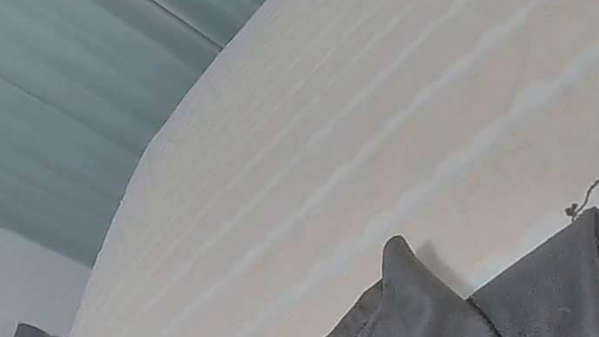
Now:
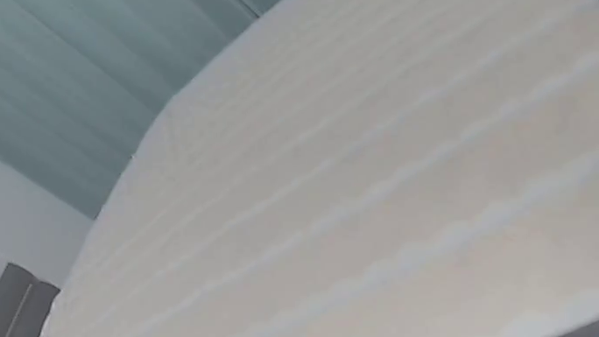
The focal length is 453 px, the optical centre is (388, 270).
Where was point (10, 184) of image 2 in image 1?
[12, 245]
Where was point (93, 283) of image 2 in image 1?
[93, 327]
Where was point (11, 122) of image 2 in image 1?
[5, 186]
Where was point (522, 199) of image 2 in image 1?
[434, 178]
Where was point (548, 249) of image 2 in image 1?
[457, 220]
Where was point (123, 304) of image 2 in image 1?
out of view
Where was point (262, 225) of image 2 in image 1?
[226, 246]
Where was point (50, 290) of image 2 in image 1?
out of view
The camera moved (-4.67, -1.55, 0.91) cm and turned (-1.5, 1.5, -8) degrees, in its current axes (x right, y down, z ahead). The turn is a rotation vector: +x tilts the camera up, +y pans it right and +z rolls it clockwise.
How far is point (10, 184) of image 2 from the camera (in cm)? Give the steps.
Match in image 1: (12, 245)
Lens distortion: too large to triangulate
Depth by eye ≈ 189.9 cm
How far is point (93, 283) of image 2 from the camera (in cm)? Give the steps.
Match in image 1: (93, 327)
Lens distortion: too large to triangulate
Depth by eye ≈ 76.9 cm
